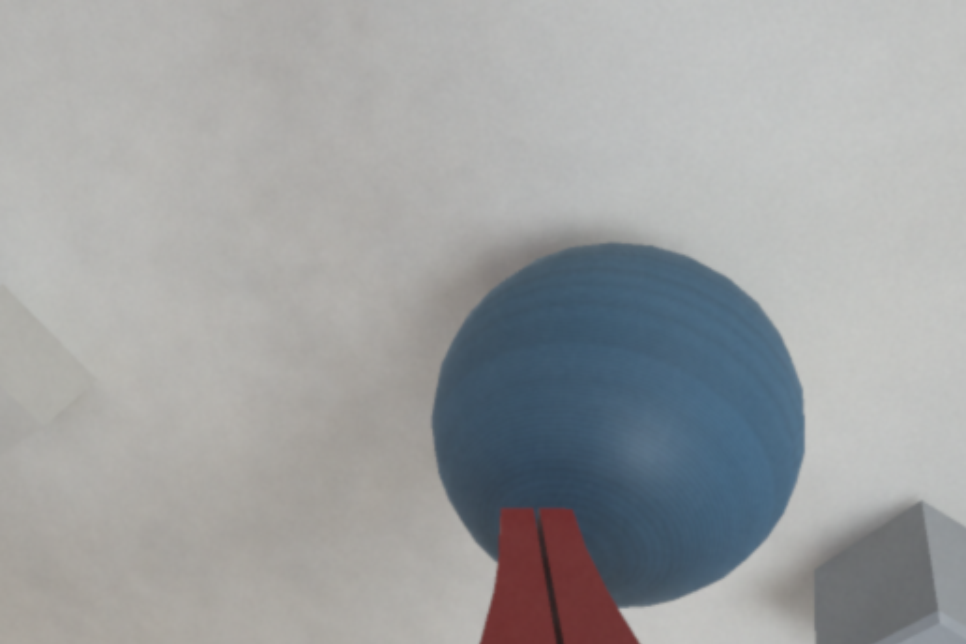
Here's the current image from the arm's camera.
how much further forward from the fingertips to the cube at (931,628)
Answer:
Roughly 2.7 cm.
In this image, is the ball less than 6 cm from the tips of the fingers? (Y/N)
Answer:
Y
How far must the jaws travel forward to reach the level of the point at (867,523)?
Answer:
Around 6.1 cm to go.
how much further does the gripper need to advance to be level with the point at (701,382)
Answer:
Roughly 2.4 cm ahead of the tips.
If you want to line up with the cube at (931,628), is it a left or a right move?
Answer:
It's right for the cube at (931,628).
